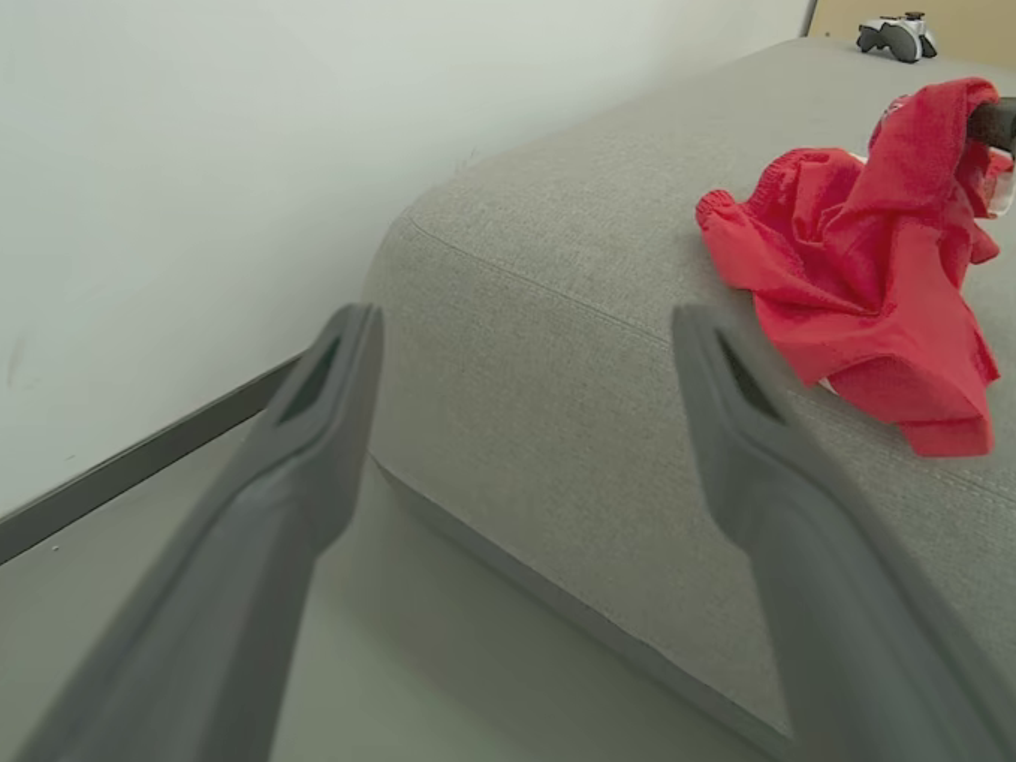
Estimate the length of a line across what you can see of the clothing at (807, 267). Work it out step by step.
Actual size ~ 13.2 cm
Opposite edges: (717, 267), (967, 267)
Size in the image = 967 - 717 = 250 px
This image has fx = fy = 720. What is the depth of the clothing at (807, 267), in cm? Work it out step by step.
Depth = focal length * actual size / size in the image = 720 * 13.2 / 250 = 38.0 cm
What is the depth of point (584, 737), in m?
0.57
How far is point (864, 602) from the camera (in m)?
0.06
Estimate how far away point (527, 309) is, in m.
0.48
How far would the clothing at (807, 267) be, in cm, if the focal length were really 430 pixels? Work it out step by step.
Depth = focal length * actual size / size in the image = 430 * 13.2 / 250 = 22.7 cm
